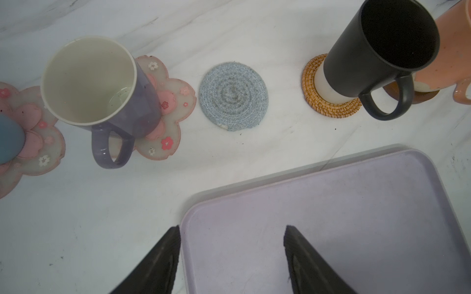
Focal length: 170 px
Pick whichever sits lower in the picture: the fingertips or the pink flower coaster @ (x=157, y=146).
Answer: the fingertips
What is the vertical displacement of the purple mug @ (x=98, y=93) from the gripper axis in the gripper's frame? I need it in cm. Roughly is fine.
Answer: up by 5 cm
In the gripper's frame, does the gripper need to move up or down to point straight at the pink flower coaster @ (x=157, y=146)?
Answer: down
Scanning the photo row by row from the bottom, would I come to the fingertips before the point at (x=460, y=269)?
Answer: no
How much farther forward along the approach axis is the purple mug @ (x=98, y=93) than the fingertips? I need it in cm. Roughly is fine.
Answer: 16 cm
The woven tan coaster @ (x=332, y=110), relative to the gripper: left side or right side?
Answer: right
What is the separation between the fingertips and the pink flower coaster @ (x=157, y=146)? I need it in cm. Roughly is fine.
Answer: 18 cm
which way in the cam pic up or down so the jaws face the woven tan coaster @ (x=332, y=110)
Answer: up
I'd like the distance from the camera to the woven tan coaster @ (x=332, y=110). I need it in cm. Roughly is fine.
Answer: 26 cm
